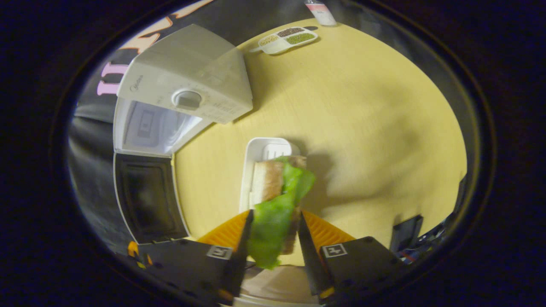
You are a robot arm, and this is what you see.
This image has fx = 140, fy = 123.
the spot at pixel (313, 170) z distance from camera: 0.210 metres.
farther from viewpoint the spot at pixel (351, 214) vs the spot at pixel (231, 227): The spot at pixel (351, 214).
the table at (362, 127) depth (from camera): 0.174 metres.
